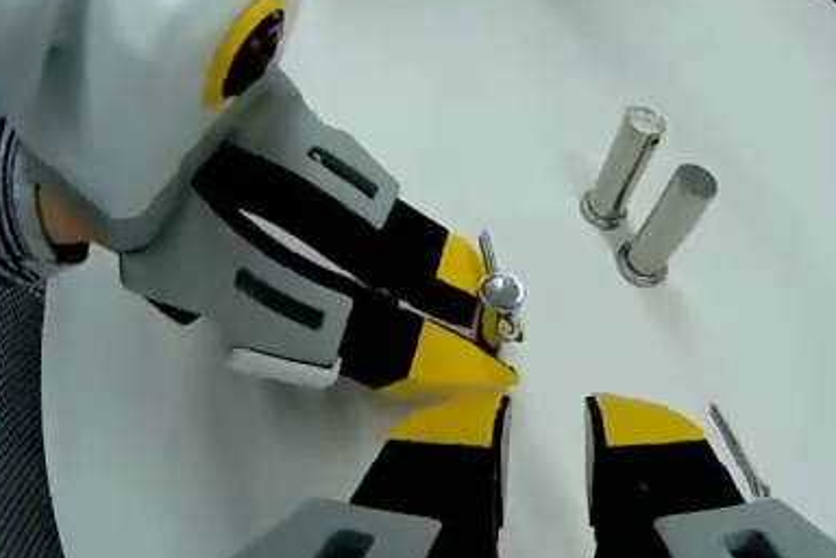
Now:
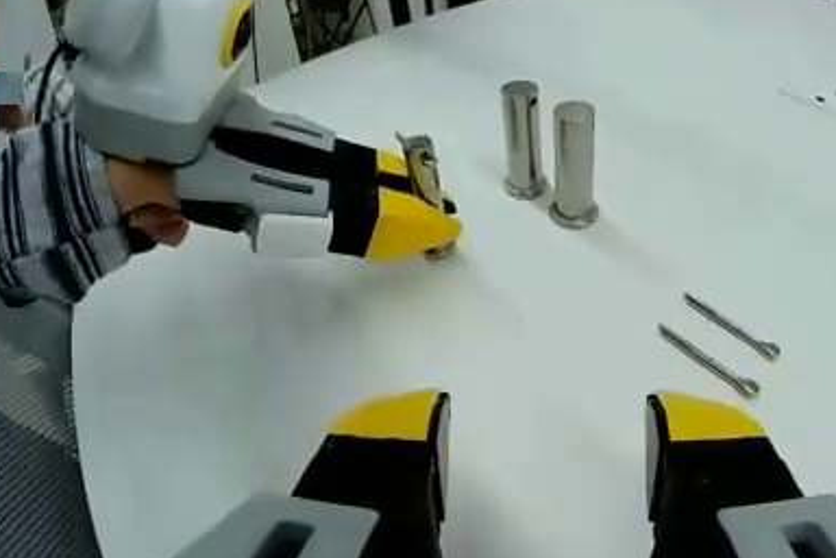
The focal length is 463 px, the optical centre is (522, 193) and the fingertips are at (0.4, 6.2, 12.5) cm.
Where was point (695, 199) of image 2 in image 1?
[762, 295]
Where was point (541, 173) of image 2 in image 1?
[625, 207]
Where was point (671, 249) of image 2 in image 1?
[722, 341]
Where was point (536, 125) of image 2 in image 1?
[646, 163]
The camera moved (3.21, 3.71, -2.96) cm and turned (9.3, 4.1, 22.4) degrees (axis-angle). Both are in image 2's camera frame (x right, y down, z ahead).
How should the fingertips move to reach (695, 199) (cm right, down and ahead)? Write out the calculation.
Same point in image 1: (762, 295)
Lens distortion: noticeable, but triangulation still works here
Without the rotation = (762, 295) rotated by (-9.3, -4.1, -22.4) degrees = (764, 275)
Shift in y = 275 − 199 = 76 px
Pixels from centre = 275 − 193 = 82 px
Depth = (focal length × move down − pixels from centre × move ahead) / shift = (463 × 3.71 − 82 × (-2.96)) / 76 = (1717.73 − (-242.72)) / 76 = 1960.45 / 76 = 25.8 cm
Right of the camera ≈ 10.2 cm
Down from the camera ≈ 0.3 cm
Offset = (right, down, depth) − fingertips = (10.2, 0.3, 25.8) − (0.4, 6.2, 12.5) = (9.8, -5.9, 13.3) cm
If I closed now, would that point be between the fingertips? no
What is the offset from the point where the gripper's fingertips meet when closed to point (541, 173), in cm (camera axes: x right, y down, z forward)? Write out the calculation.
Same point in image 1: (625, 207)
Lens distortion: small
Without the rotation = (625, 207) rotated by (-9.3, -4.1, -22.4) degrees = (605, 246)
Shift in y = 246 − 173 = 73 px
Pixels from centre = 246 − 193 = 53 px
Depth = (focal length × move down − pixels from centre × move ahead) / shift = (463 × 3.71 − 53 × (-2.96)) / 73 = (1717.73 − (-156.88)) / 73 = 1874.61 / 73 = 25.7 cm
Right of the camera = (x − centre x) × depth / focal length = (541 − 522) × 25.7 / 463 = 1.1 cm
Down from the camera = (y − centre y) × depth / focal length = (173 − 193) × 25.7 / 463 = -1.1 cm
Offset = (right, down, depth) − fingertips = (1.1, -1.1, 25.7) − (0.4, 6.2, 12.5) = (0.7, -7.3, 13.2) cm
If I closed now, would that point be between the fingertips? no
